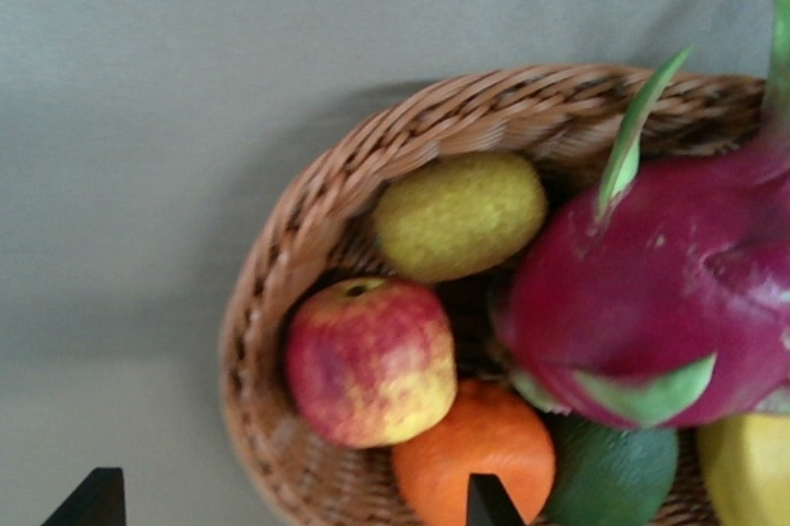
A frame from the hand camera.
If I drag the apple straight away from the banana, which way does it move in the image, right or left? Left
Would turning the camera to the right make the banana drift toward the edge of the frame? No
